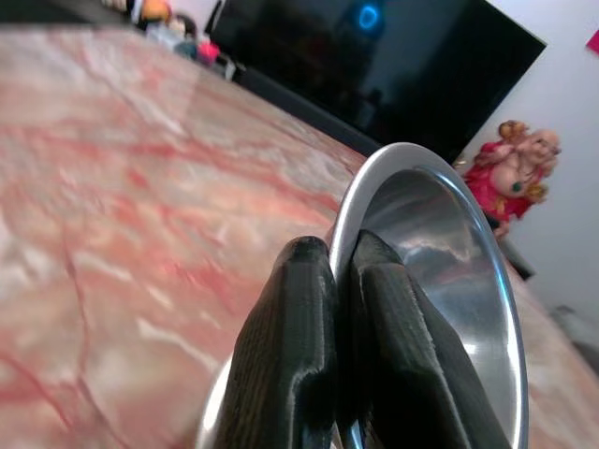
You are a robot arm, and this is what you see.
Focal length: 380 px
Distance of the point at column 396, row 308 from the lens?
approx. 63 mm

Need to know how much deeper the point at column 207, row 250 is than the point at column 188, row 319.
approx. 66 mm

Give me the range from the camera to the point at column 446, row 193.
approx. 159 mm

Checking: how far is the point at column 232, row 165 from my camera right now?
approx. 460 mm

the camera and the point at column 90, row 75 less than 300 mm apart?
no

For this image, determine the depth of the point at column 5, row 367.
approx. 168 mm

